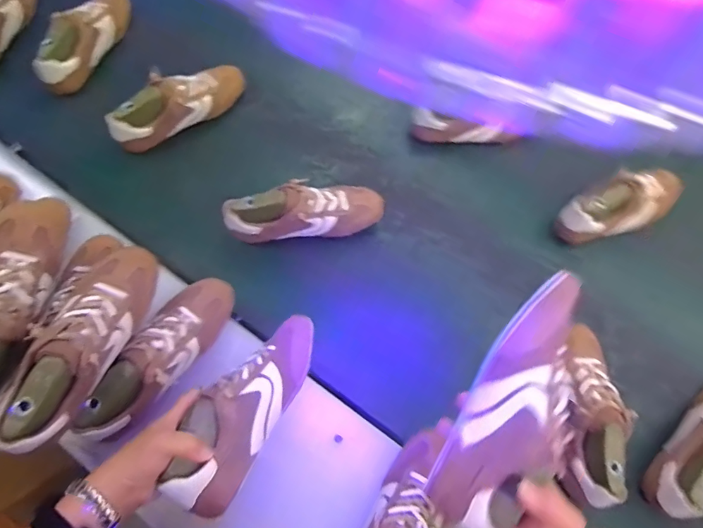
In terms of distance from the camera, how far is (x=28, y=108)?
840 mm

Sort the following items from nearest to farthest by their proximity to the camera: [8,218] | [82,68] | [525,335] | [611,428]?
[525,335]
[8,218]
[611,428]
[82,68]

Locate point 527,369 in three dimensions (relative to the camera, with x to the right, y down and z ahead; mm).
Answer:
(145, 87, 389)

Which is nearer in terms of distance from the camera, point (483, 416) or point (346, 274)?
point (483, 416)

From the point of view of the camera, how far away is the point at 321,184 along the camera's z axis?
789 mm

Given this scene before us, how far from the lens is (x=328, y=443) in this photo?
24.59 inches

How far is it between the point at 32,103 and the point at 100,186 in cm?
19.0

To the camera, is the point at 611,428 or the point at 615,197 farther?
the point at 615,197

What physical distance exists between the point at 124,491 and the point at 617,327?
0.709m

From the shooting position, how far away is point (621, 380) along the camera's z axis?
724mm

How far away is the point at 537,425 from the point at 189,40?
3.701 feet

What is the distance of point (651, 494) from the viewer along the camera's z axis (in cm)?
62.6

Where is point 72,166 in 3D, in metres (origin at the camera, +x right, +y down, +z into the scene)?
(-0.505, -0.176, 0.843)

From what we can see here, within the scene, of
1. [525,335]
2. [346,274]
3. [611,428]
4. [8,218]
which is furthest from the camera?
[346,274]

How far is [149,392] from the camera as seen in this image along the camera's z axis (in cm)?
54.5

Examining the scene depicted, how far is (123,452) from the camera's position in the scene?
0.454 m

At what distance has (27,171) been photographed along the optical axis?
0.809 m

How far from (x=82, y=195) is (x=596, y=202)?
0.899m

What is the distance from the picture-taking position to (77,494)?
426mm

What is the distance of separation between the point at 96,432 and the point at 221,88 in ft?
1.896

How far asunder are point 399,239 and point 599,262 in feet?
1.081

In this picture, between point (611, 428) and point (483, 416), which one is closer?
point (483, 416)

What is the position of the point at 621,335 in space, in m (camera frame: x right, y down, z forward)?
(0.421, 0.111, 0.738)
